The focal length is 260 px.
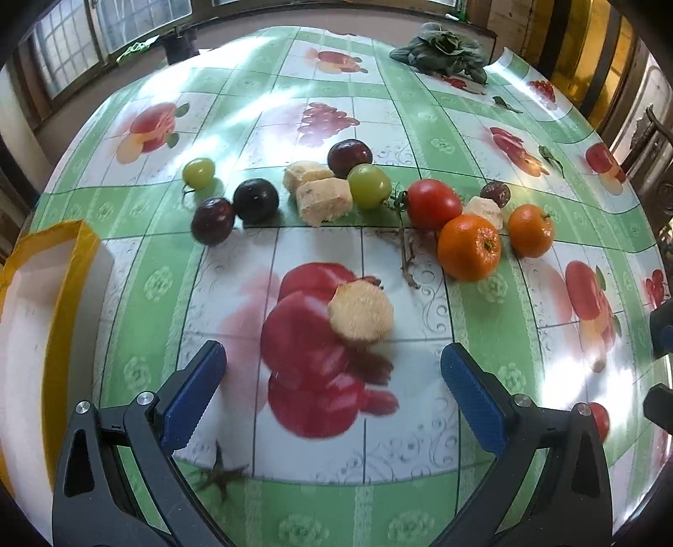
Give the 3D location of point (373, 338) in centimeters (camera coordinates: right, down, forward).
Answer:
(1.7, 2.7, 10.8)

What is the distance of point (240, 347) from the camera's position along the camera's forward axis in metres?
0.118

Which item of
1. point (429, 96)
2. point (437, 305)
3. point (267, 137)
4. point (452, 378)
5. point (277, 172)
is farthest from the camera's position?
point (429, 96)

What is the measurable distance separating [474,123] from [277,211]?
252 mm

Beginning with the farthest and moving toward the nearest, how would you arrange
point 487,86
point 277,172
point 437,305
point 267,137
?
1. point 487,86
2. point 267,137
3. point 277,172
4. point 437,305

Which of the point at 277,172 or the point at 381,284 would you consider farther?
the point at 277,172

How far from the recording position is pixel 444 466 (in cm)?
8.8

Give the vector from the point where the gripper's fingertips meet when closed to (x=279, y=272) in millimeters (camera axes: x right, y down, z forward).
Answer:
(-29, -36, 8)

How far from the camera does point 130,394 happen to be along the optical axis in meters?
0.101

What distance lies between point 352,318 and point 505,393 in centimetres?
7.0

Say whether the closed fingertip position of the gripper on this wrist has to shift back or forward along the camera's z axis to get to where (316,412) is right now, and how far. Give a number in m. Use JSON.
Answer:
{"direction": "back", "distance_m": 0.027}

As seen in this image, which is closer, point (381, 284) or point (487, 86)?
point (381, 284)

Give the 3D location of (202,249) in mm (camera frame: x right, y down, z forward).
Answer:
(-81, -16, 146)

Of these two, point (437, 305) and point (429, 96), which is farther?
point (429, 96)

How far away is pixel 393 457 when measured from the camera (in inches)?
3.64

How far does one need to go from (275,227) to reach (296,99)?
19.1cm

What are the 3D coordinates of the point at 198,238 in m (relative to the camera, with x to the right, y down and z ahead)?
(-0.077, -0.021, 0.134)

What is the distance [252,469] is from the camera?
0.089 metres

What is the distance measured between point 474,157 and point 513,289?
5.19 inches

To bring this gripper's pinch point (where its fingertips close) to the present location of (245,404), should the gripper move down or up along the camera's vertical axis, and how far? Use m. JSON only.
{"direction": "down", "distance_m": 0.025}

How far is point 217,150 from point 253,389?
199mm

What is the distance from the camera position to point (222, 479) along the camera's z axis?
0.278 feet

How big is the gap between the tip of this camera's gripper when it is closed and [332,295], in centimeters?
2.5

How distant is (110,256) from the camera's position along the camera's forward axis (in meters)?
0.141

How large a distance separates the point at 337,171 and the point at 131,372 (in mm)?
179

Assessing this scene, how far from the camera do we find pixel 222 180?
0.177 m

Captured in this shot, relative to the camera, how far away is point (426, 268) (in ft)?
0.455
